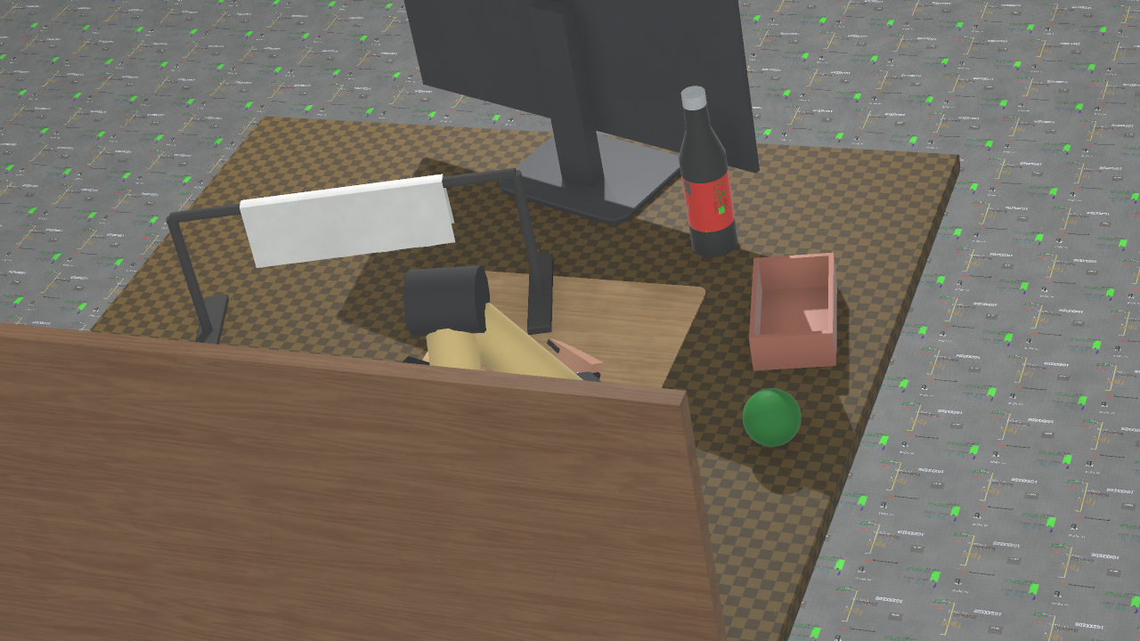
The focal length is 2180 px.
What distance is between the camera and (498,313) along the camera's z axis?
2.218 meters

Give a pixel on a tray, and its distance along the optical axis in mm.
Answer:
(793,312), 2684 mm

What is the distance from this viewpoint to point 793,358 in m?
2.591

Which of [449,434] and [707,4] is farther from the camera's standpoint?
[707,4]

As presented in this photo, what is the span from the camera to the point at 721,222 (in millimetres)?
2779

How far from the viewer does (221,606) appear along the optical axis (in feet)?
7.331

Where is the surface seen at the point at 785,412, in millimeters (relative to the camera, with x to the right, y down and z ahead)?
(242, 104, 2452)

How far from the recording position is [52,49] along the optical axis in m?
5.434

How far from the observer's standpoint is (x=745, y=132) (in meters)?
2.761

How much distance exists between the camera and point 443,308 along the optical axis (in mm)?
2167

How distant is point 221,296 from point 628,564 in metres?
1.075

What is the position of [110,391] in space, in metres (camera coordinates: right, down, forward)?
(-0.439, 0.068, 2.083)

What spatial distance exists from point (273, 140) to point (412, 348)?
0.609 metres

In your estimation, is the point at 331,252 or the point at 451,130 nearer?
the point at 331,252

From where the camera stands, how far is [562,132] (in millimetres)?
2941

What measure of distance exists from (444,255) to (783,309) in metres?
0.489

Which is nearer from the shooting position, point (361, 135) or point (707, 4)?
point (707, 4)

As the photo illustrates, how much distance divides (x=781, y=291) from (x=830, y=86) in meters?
2.062

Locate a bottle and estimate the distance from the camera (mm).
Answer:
(705,181), 2739 mm
